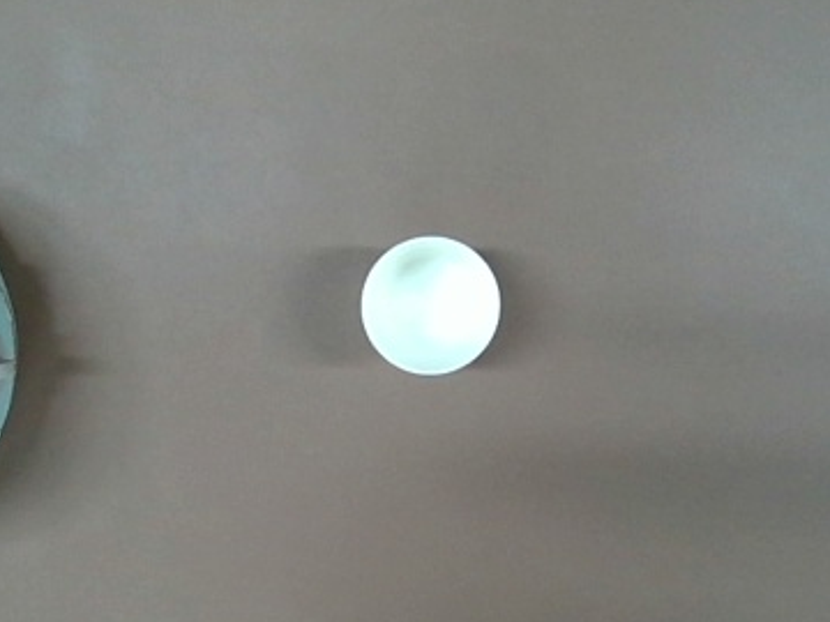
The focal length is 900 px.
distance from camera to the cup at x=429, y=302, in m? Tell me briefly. Maybe 0.512 m.
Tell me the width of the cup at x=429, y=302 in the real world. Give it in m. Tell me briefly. 0.076 m wide.
